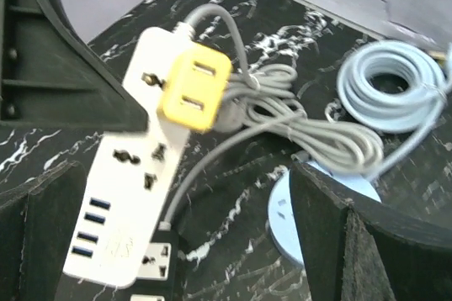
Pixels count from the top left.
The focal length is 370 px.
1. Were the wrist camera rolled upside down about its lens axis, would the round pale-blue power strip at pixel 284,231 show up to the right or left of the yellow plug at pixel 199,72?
Left.
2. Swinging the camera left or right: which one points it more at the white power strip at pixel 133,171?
Left.
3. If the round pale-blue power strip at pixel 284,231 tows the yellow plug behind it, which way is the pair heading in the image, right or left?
Right.
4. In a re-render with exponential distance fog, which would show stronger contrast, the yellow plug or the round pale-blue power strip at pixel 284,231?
The yellow plug.
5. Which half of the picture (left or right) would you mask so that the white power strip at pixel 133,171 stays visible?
Right.
